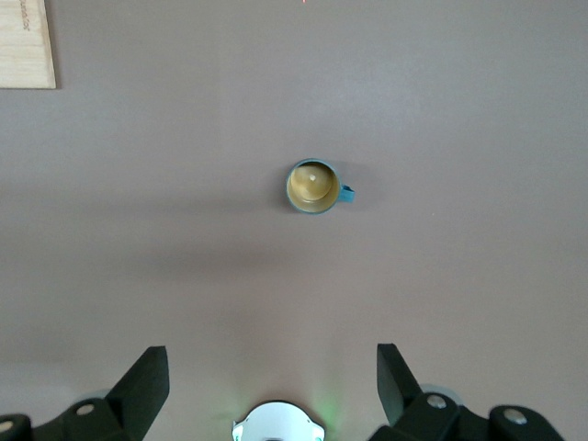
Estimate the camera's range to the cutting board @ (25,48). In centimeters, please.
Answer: 57.3 cm
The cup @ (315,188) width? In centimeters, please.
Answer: 9.2 cm
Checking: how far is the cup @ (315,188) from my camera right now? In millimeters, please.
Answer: 614 mm
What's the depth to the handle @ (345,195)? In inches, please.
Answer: 23.6 in
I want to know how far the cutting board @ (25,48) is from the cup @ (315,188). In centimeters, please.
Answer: 52.6 cm
